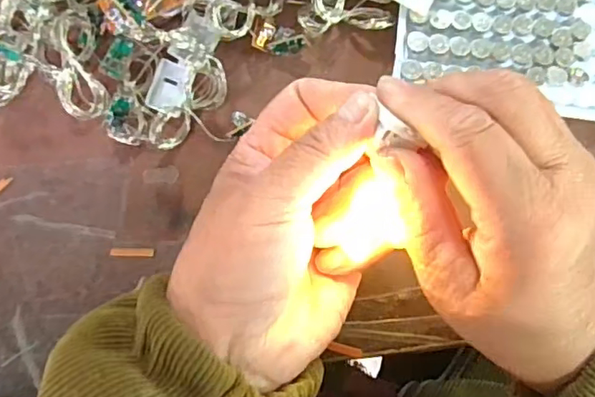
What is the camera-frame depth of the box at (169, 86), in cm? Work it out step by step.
Edges: (182, 60), (161, 113)
True span across the line of sight ≈ 3.0 cm
Apparent span = √((182 - 161)² + (113 - 60)²) = 57 px
Focal length ≈ 560 px
Distance from the camera = focal length × true span / apparent span = 560 × 3.0 / 57 = 29.5 cm
